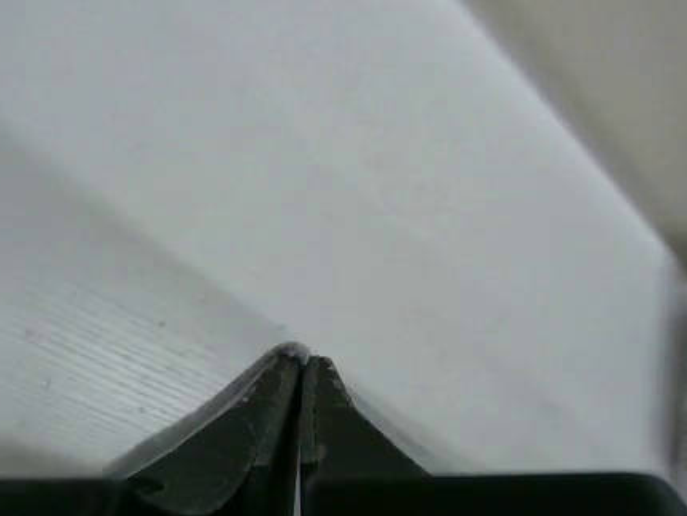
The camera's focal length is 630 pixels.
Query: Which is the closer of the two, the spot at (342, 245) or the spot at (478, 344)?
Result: spot at (342, 245)
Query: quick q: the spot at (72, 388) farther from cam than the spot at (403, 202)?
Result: No.
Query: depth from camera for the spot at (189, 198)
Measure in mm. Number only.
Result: 356
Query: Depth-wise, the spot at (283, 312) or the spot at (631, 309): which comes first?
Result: spot at (283, 312)
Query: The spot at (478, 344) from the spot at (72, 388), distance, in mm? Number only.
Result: 319
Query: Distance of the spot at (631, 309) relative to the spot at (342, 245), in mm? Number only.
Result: 419
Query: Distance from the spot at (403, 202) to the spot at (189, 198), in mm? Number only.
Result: 178
